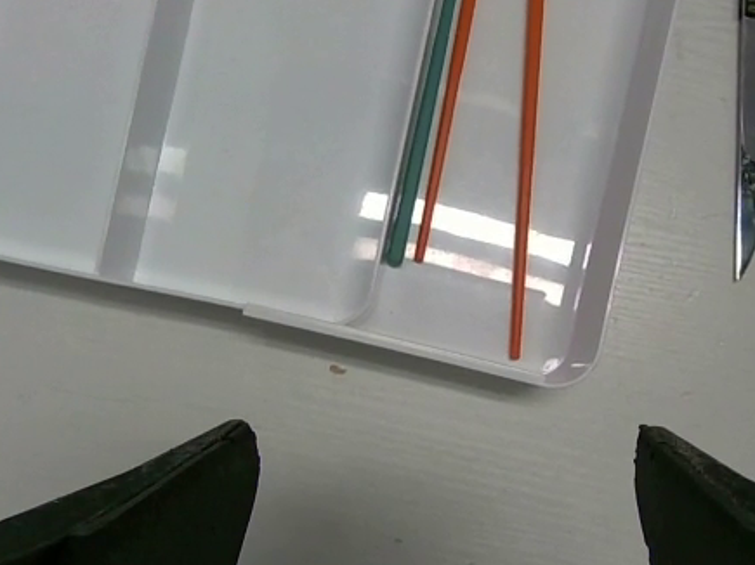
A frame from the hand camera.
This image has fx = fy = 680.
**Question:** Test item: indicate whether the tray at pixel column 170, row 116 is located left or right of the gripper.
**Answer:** left

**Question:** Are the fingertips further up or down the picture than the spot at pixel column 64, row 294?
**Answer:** down

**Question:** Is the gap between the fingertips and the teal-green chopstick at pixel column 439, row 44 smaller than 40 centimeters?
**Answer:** yes

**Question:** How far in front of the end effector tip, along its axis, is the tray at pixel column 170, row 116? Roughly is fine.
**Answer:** 18 centimeters

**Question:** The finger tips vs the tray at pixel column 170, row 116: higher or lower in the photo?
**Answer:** lower

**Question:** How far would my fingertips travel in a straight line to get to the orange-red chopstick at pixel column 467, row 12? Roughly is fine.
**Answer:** 22 centimeters

